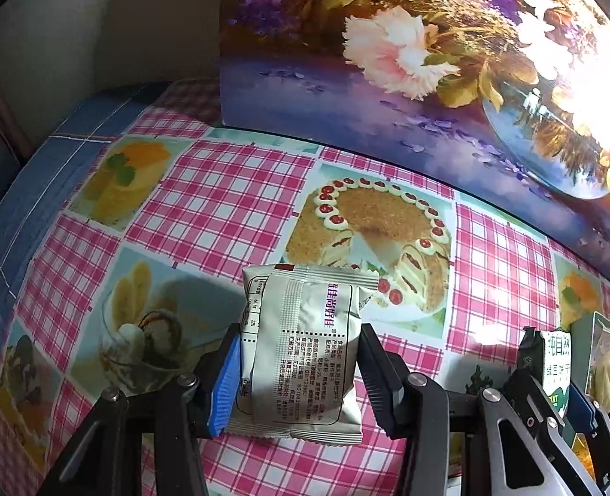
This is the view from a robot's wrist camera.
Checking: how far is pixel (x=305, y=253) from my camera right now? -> 17.1 cm.
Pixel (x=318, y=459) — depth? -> 11.1 cm.
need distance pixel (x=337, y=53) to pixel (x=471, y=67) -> 10.4 cm.
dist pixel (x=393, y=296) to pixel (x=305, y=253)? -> 6.3 cm.
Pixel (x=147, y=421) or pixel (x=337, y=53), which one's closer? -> Pixel (x=147, y=421).
